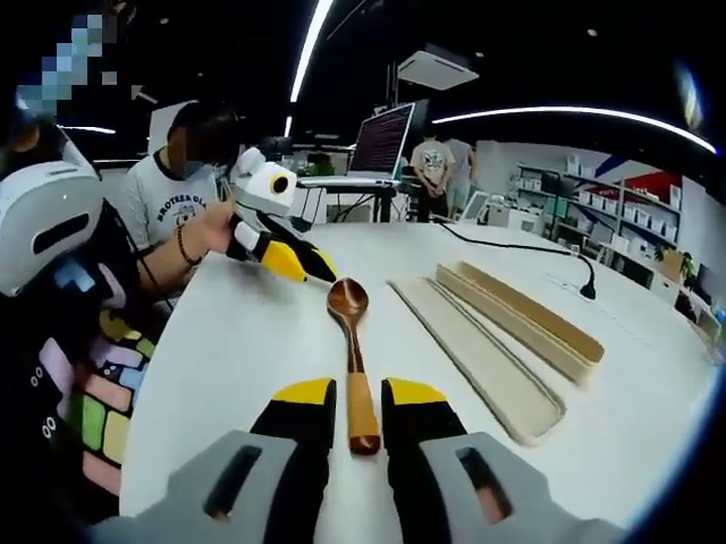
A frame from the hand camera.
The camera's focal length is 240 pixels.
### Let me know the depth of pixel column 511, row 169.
172.2 in

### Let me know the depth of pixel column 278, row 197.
11.2 in

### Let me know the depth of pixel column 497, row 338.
7.5 in

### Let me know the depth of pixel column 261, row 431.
2.5 in

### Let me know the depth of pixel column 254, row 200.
10.4 in

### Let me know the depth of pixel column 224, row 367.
5.6 in

